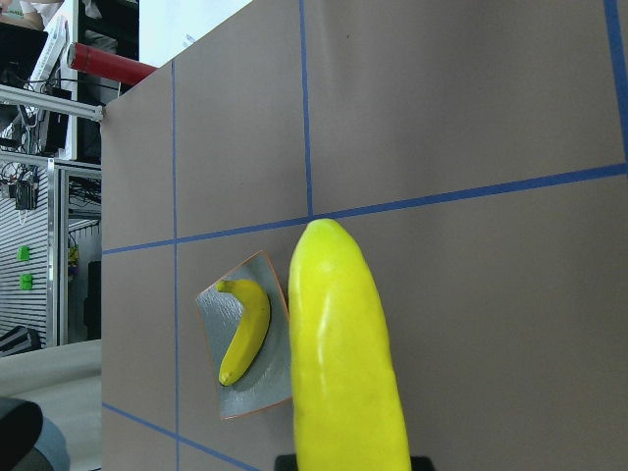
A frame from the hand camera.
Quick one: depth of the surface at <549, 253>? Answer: 0.445 meters
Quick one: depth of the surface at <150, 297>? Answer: 1.027 meters
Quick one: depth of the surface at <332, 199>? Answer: 0.649 meters
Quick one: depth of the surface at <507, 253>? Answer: 0.472 meters
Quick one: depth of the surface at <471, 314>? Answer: 0.498 meters
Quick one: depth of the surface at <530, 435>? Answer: 0.451 meters
